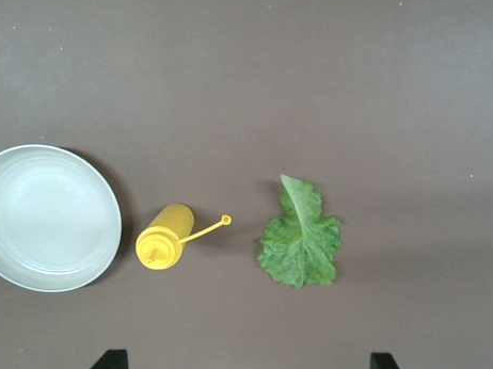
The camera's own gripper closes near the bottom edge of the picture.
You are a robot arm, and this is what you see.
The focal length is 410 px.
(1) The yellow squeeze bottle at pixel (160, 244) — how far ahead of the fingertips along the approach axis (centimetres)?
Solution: The forward offset of the yellow squeeze bottle at pixel (160, 244) from the gripper's fingertips along the tool axis is 25.9 cm.
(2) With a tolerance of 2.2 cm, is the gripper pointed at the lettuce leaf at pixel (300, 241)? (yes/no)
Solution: no
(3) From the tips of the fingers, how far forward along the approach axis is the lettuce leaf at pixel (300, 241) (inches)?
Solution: The forward offset of the lettuce leaf at pixel (300, 241) from the gripper's fingertips along the tool axis is 15.7 in.
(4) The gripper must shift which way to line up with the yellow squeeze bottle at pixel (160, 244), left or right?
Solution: To reach the yellow squeeze bottle at pixel (160, 244), the hand has to go left.
